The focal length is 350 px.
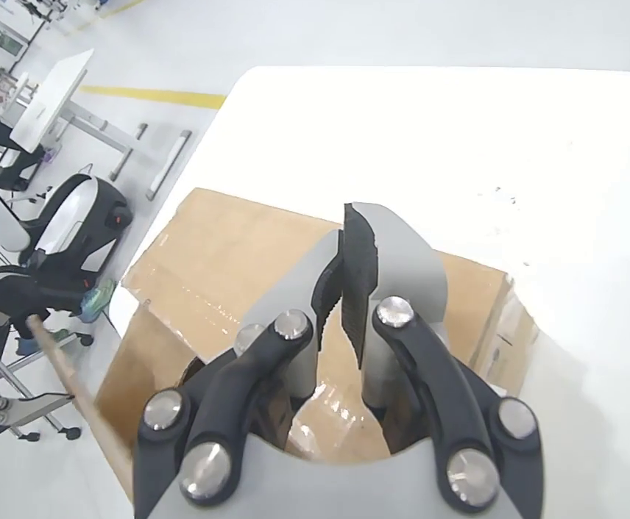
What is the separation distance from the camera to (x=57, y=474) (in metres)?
1.737

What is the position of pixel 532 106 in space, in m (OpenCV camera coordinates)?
(0.225, -0.160, 0.334)

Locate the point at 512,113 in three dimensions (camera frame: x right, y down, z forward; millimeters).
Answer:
(209, -156, 346)

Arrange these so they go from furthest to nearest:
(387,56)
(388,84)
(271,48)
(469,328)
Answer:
(271,48) > (387,56) > (388,84) > (469,328)

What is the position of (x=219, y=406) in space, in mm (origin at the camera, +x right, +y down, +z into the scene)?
(-18, 28, 71)

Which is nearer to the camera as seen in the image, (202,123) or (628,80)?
(628,80)

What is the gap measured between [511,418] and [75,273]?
237.5 cm

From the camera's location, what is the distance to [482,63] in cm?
110.1

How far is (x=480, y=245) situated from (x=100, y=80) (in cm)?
465.1

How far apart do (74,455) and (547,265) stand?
6.953 ft

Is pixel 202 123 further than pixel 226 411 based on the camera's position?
Yes

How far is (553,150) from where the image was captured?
1.018ft

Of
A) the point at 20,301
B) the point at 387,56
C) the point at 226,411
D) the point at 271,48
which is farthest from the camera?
the point at 271,48

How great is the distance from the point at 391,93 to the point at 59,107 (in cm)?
178.7

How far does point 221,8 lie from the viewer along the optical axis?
101.70 inches

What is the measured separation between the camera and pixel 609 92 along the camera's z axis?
11.42 inches

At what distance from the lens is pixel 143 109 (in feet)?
9.020

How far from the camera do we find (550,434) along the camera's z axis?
25.7 centimetres

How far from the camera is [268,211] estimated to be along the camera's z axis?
10.95 inches

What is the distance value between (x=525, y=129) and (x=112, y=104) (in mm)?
3797

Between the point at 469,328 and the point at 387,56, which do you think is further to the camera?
the point at 387,56

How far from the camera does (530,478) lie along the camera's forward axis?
60 millimetres

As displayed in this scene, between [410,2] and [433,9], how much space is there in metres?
0.149
